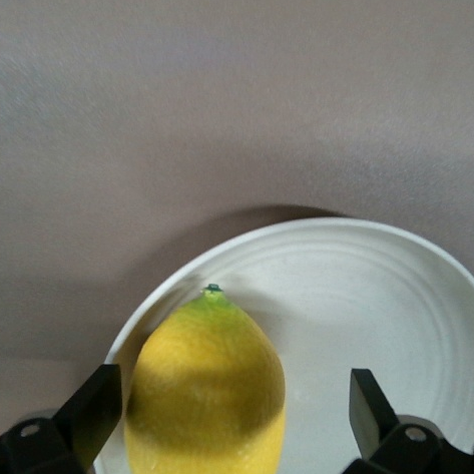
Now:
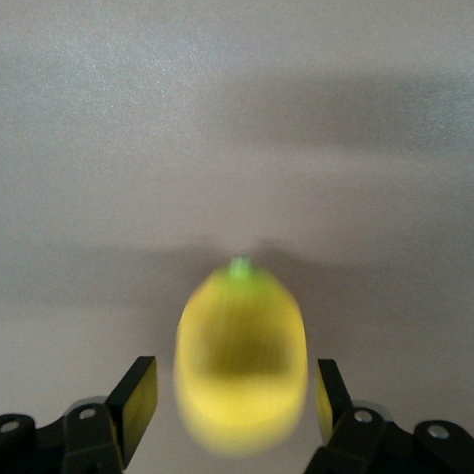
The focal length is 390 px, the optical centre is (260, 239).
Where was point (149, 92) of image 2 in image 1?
out of view
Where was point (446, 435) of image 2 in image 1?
on the gripper
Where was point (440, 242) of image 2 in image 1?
out of view
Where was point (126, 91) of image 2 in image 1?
out of view
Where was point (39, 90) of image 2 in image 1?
out of view
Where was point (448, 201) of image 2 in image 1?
out of view
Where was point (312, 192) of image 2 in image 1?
out of view
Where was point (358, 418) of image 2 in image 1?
on the gripper
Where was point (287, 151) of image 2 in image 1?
out of view
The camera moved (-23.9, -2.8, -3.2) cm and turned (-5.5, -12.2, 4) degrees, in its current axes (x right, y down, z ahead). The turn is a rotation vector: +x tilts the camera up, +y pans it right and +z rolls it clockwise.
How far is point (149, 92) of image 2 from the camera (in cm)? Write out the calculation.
Same point in image 1: out of view, so can't triangulate
Depth by eye ≈ 18.7 cm
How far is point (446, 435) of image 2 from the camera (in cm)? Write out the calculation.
Same point in image 1: it moves with the camera, so can't triangulate
Depth by eye ≈ 10.2 cm
